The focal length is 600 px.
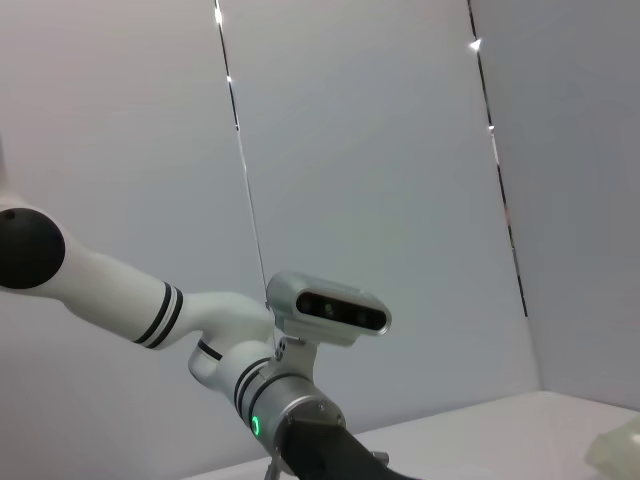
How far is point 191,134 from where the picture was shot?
2.900 feet

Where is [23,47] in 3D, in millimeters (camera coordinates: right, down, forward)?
(-416, -266, 839)

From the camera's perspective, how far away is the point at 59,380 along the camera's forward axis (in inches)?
32.08

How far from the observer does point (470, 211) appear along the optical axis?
3.186 ft

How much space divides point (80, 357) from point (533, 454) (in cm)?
58.7

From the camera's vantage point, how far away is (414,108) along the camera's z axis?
37.88 inches

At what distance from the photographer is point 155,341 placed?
504 millimetres

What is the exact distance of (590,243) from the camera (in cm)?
81.8

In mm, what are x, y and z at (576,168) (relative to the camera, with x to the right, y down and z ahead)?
(335, -98, 820)

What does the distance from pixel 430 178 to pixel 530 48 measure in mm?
234

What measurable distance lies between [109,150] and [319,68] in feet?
1.095

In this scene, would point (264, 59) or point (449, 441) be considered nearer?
point (449, 441)

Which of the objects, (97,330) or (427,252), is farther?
(427,252)

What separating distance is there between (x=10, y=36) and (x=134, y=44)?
0.532 ft

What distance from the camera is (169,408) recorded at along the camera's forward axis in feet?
2.788

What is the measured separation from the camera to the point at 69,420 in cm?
81.4

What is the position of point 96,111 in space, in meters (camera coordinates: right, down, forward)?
(-0.323, -0.182, 0.855)

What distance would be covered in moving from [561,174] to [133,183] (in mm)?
601

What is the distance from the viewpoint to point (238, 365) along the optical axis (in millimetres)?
496

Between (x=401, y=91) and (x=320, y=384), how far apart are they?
471mm
